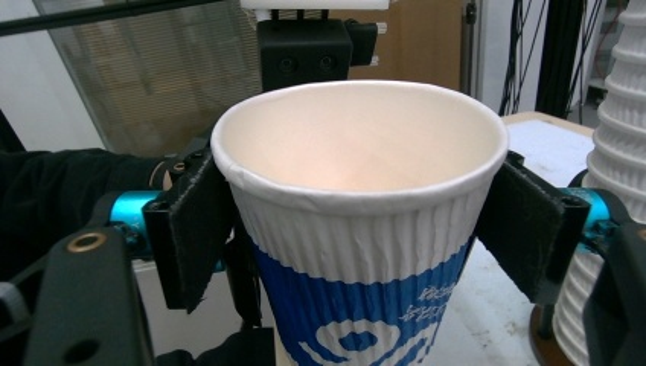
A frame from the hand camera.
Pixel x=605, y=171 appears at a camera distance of 0.167 m.
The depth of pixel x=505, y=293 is 0.289 m.
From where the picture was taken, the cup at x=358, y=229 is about 0.062 m away.
